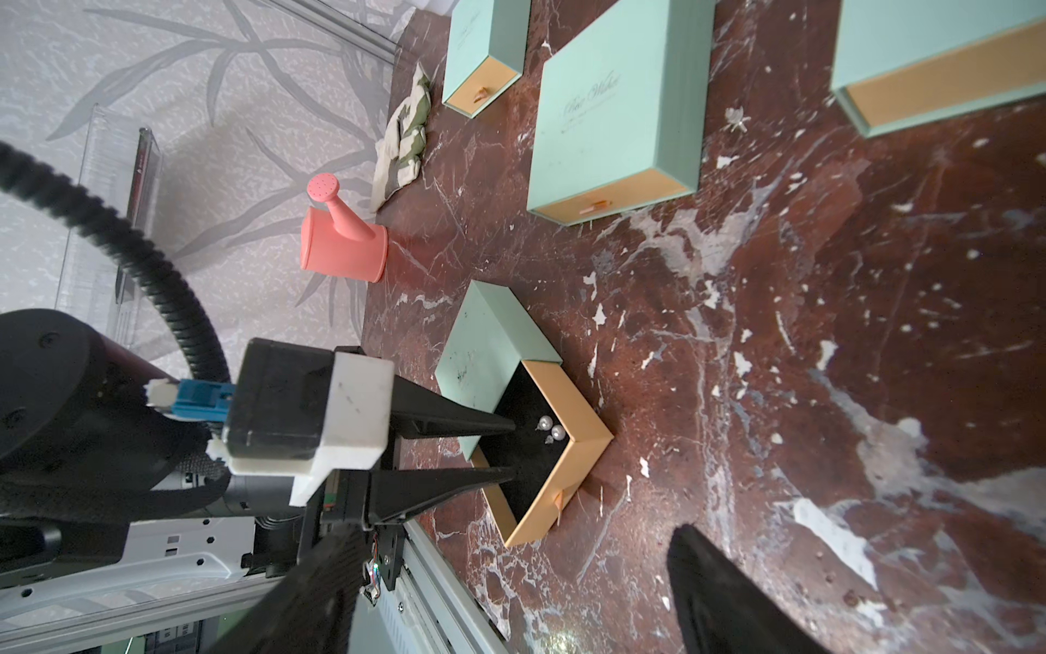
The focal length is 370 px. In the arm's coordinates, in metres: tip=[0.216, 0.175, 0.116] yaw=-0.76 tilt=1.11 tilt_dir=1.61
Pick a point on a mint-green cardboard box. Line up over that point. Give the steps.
Mint-green cardboard box: pixel (496, 337)
Where the gripper would land: (725, 493)
Gap right in the image ≈ -0.122 m
Gap up in the image ≈ 0.077 m
Image right, in the arm's axes = (cos(yaw), sin(yaw)) = (cos(-0.76), sin(-0.76)) = (0.725, -0.689)
Image up, in the arm's axes = (-sin(yaw), cos(yaw)) = (0.689, 0.725)
Move = gap right · image right + gap up · image up = -0.122 · (0.725, -0.689) + 0.077 · (0.689, 0.725) = (-0.035, 0.140) m
Goal = tip + move = (0.216, 0.175) + (-0.035, 0.140) = (0.181, 0.315) m
Distance to move = √((-0.035)² + 0.140²) = 0.144 m
Lined up to begin with (within 0.02 m)? 0.144 ≥ 0.02, so no
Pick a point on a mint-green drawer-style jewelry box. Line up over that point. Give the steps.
Mint-green drawer-style jewelry box: pixel (488, 23)
Where the gripper would land: (725, 493)
Gap right in the image ≈ -0.132 m
Gap up in the image ≈ 0.328 m
Image right, in the arm's axes = (cos(yaw), sin(yaw)) = (cos(-0.76), sin(-0.76)) = (0.725, -0.689)
Image up, in the arm's axes = (-sin(yaw), cos(yaw)) = (0.689, 0.725)
Move = gap right · image right + gap up · image up = -0.132 · (0.725, -0.689) + 0.328 · (0.689, 0.725) = (0.130, 0.329) m
Goal = tip + move = (0.216, 0.175) + (0.130, 0.329) = (0.346, 0.504) m
Distance to move = √(0.130² + 0.329²) = 0.354 m
Lined up to begin with (within 0.02 m)? 0.354 ≥ 0.02, so no
